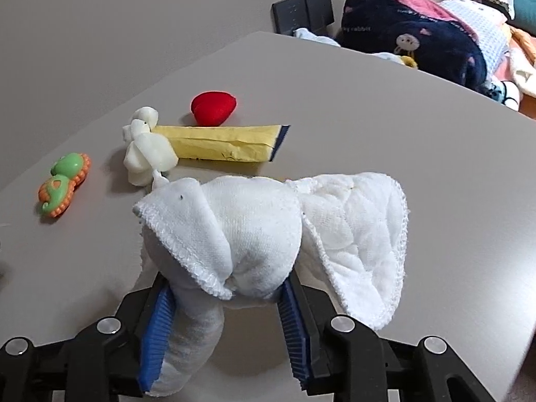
(1) How much length does the yellow wrapper have?
a. 1.7 centimetres
b. 9.6 centimetres
c. 3.0 centimetres
d. 5.4 centimetres
Solution: b
(2) Teleop here, how wide is the yellow wrapper so I can set the jaws?
a. 2.9 centimetres
b. 5.8 centimetres
Solution: a
(3) Which object, the yellow wrapper or the red heart, has more distance to the camera?
a. the red heart
b. the yellow wrapper
Solution: a
(4) Taking depth into account, what's the distance between the white cloth at pixel (x=224, y=240) and the red heart at pixel (x=213, y=107)?
a. 16.5 centimetres
b. 23.6 centimetres
Solution: b
